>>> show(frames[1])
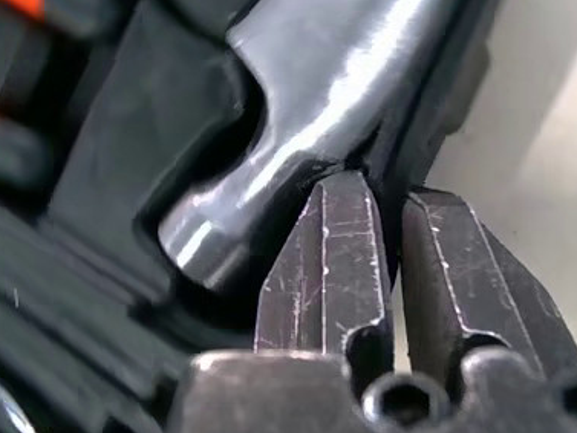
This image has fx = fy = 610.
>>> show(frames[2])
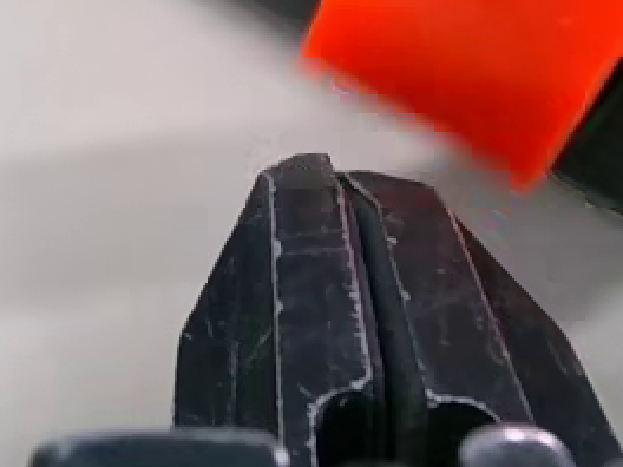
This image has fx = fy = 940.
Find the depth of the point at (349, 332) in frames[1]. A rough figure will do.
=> approx. 6 cm
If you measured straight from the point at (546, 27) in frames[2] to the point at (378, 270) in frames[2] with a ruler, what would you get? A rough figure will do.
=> approx. 3 cm
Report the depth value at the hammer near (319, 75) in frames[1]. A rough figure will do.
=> approx. 10 cm
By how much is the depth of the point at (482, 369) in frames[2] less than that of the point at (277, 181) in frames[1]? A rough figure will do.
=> 4 cm
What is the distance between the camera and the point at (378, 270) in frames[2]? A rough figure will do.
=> approx. 8 cm
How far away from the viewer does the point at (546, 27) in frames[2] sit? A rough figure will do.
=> approx. 9 cm
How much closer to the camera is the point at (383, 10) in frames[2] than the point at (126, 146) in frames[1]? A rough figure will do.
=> 2 cm
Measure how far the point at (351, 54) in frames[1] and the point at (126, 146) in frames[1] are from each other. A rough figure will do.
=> approx. 4 cm
